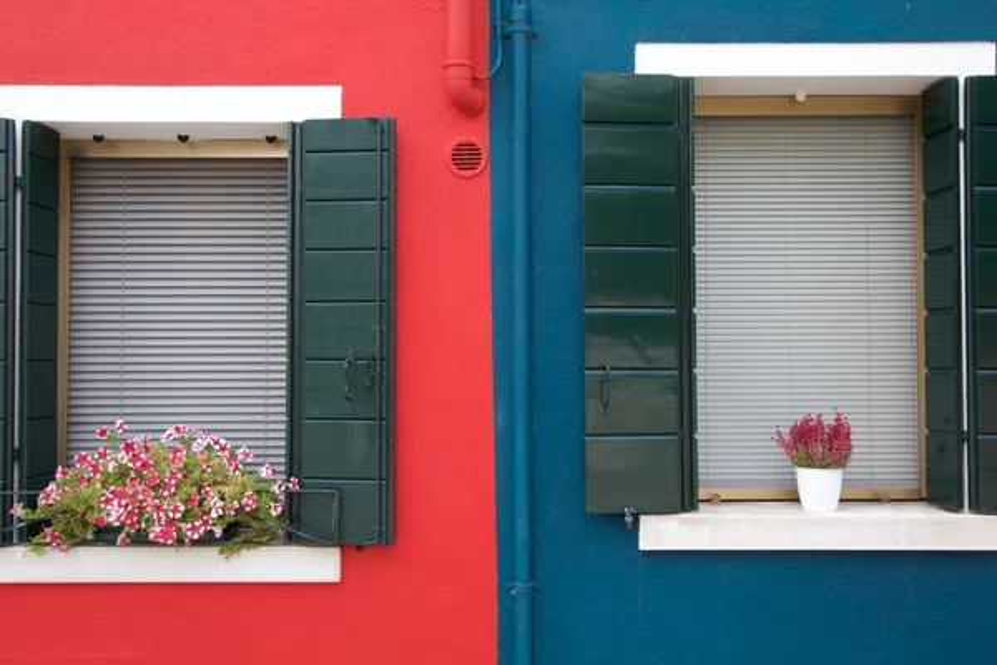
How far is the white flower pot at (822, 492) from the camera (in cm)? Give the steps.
Edges: (796, 482), (842, 482)
True size ≈ 20.1 cm
Size in pixels = 842 − 796 = 46 px
Focal length ≈ 880 px
Distance from the camera = focal length × true size / size in pixels = 880 × 20.1 / 46 = 384.5 cm
